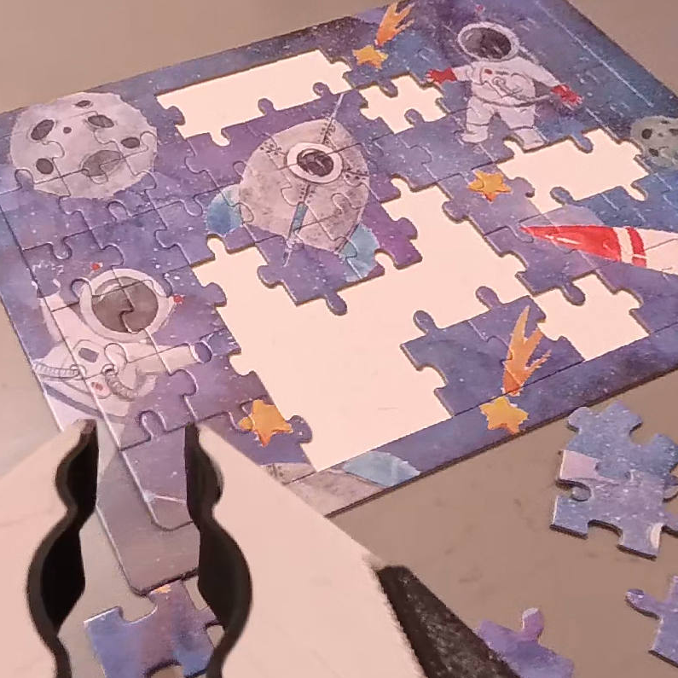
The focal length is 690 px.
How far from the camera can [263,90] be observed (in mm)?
332

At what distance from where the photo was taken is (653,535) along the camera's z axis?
235mm

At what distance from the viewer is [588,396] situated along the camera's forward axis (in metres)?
0.27

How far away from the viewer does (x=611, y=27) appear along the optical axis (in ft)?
1.32

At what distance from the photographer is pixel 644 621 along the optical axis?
218 mm

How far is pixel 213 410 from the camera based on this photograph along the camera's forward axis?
226 mm

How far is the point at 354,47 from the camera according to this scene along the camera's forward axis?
0.36 m

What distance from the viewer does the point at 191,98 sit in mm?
320

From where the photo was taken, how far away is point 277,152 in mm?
309
